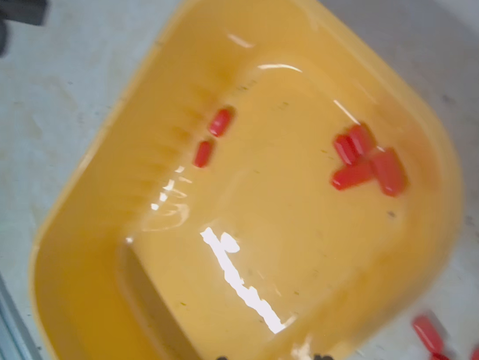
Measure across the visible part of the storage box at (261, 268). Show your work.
Real size ~ 16.3 cm
Edges: (106, 120), (349, 353)
Size in pixels = sqrt((349 - 106)**2 + (353 - 120)**2) = 337 px
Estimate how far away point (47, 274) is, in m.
0.20
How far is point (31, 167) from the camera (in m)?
0.30
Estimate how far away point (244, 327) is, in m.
0.21
